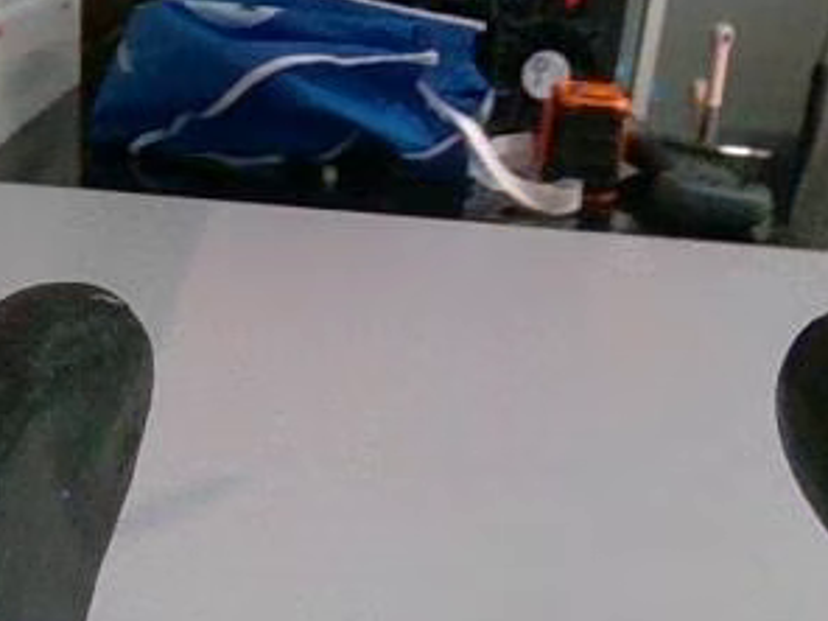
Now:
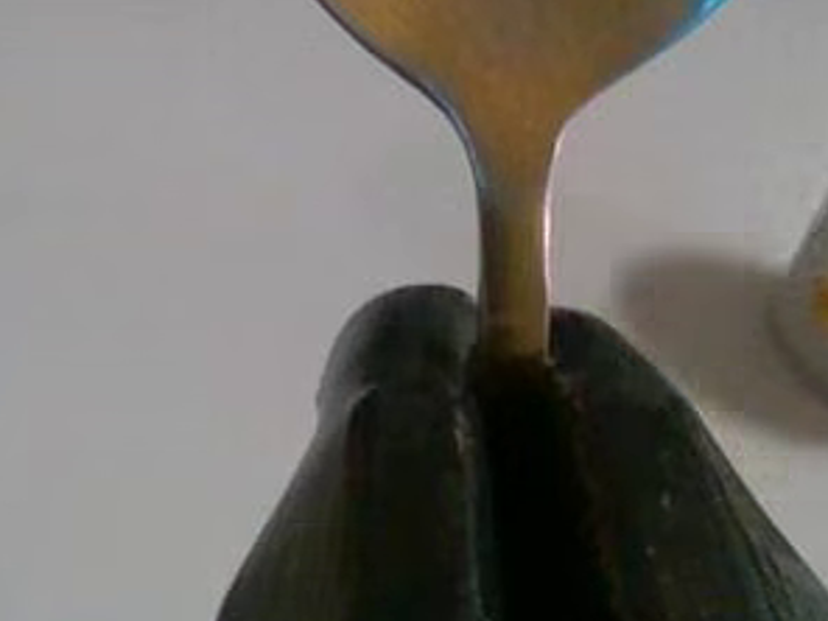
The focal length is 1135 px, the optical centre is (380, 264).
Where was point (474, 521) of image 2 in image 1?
on the gripper
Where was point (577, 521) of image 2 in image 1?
on the gripper
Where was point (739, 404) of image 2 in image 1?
out of view
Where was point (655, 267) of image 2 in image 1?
out of view
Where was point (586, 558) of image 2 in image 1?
on the gripper
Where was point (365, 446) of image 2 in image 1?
on the gripper
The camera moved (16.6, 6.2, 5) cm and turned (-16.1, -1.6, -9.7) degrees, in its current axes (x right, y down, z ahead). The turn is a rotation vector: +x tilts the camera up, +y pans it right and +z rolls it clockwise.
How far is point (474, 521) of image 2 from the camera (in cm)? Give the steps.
Same point in image 1: it moves with the camera, so can't triangulate
Estimated depth ≈ 6.5 cm
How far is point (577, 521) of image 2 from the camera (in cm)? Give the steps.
Same point in image 1: it moves with the camera, so can't triangulate
Estimated depth ≈ 6.9 cm
